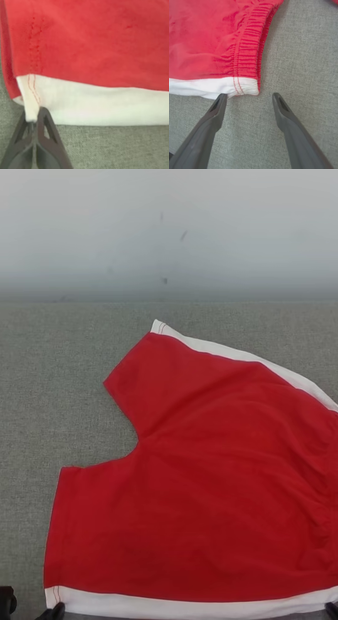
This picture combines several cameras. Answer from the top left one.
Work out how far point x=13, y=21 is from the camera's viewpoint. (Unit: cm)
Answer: 9.6 centimeters
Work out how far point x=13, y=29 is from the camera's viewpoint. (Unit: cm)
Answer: 9.5 centimeters
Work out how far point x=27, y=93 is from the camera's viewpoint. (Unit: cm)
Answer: 9.0 centimeters
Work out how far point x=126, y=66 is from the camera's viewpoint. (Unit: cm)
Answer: 12.7 centimeters
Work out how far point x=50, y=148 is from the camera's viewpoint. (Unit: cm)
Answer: 7.2 centimeters
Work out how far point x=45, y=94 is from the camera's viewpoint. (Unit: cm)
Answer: 9.9 centimeters
